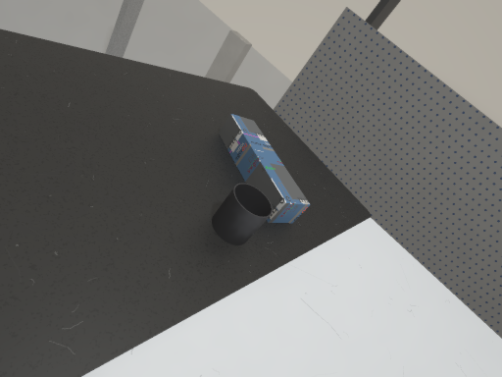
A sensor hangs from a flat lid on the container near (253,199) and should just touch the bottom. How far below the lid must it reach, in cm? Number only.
3.6
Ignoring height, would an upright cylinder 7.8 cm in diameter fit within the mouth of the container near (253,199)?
Nope
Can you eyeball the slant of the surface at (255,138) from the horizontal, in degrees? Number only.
0
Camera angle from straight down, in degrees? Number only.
60
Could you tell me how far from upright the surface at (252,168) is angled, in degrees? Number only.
0
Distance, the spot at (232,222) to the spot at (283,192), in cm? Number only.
8.6
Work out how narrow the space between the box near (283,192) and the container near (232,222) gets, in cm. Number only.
3.5
